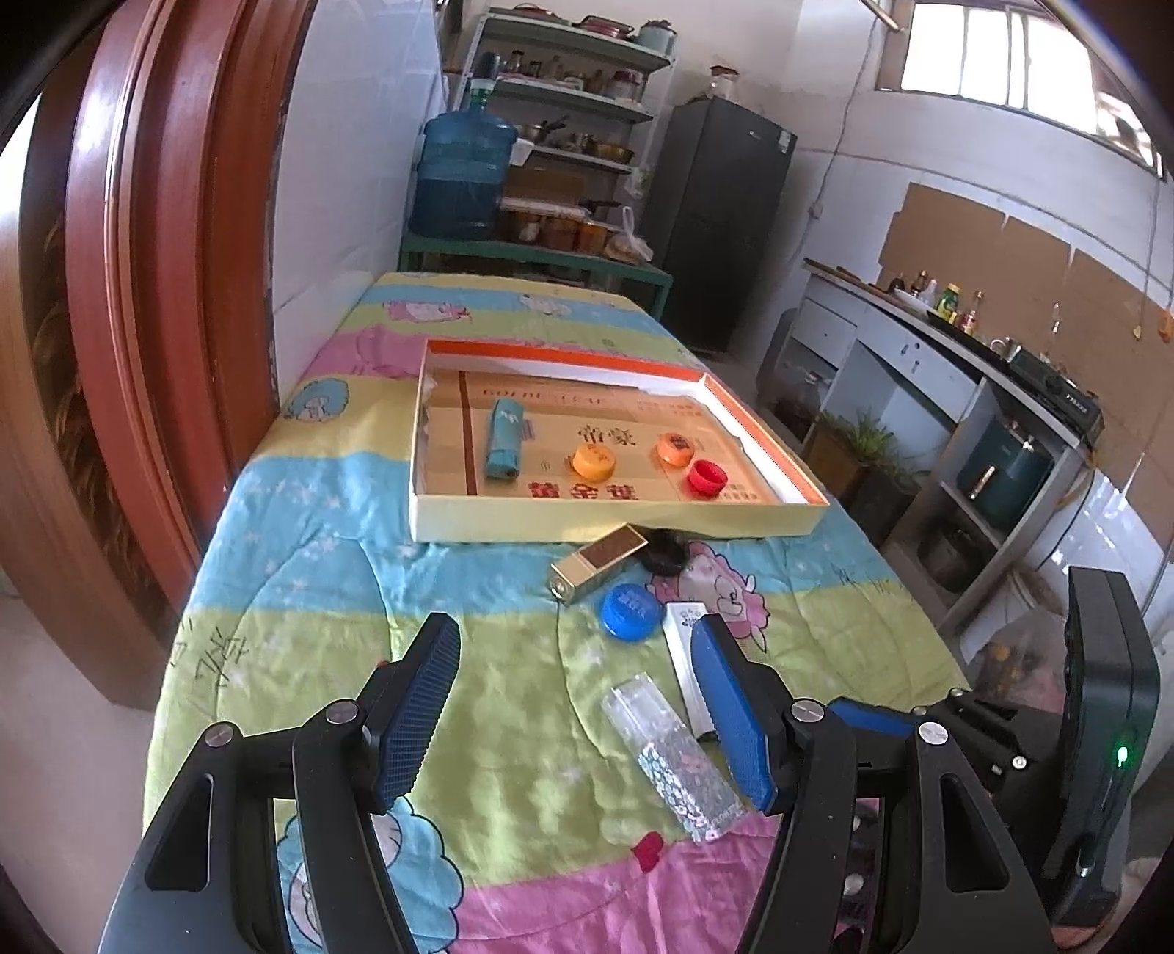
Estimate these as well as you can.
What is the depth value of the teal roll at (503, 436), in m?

~0.306 meters

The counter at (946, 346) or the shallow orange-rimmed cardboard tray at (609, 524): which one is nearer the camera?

The shallow orange-rimmed cardboard tray

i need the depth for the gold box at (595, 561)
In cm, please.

~23.6 centimeters

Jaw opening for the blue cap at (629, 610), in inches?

~1.3 inches

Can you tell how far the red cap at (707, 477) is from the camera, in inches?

~13.9 inches

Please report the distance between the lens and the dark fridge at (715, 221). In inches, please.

~75.8 inches

